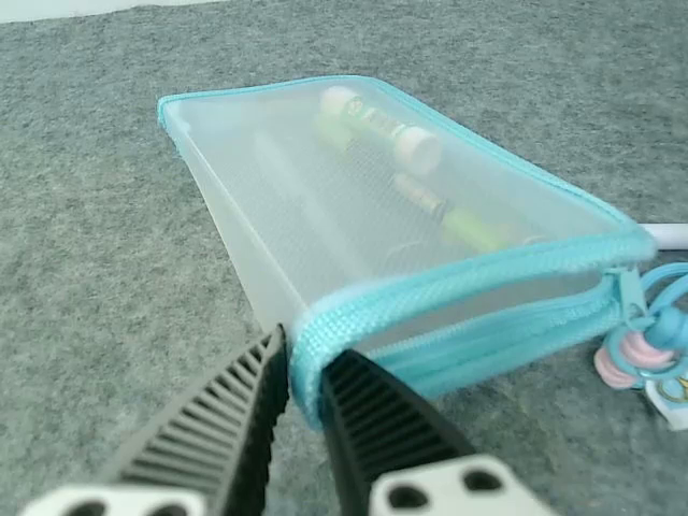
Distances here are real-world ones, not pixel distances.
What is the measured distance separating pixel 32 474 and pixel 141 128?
178 mm

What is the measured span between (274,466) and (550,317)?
0.106m

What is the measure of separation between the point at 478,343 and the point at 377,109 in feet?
0.489

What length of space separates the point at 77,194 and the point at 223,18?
16.5 centimetres

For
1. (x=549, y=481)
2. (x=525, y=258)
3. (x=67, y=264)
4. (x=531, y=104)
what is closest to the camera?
(x=525, y=258)

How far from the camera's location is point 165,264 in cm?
21.9

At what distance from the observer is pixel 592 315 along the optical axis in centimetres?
15.5

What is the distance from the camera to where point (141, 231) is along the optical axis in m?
0.230

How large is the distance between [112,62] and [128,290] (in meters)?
0.173

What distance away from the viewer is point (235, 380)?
0.105 m

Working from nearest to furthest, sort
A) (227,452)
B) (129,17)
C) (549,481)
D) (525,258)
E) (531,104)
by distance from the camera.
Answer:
(227,452)
(525,258)
(549,481)
(531,104)
(129,17)

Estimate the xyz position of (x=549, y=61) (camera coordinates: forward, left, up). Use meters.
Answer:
(0.292, -0.125, 0.118)

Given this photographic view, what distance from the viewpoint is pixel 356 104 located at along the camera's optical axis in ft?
0.836

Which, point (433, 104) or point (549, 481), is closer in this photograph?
point (549, 481)

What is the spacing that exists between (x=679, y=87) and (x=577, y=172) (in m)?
0.096

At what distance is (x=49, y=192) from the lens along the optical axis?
0.247m

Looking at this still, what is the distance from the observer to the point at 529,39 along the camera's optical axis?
1.003ft

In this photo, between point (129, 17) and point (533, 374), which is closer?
point (533, 374)

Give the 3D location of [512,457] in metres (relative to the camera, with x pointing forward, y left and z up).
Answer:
(0.170, -0.059, -0.069)

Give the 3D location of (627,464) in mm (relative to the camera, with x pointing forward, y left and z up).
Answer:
(166, -98, -71)

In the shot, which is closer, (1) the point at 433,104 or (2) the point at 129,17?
(1) the point at 433,104

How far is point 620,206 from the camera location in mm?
228

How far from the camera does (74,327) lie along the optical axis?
0.205 metres
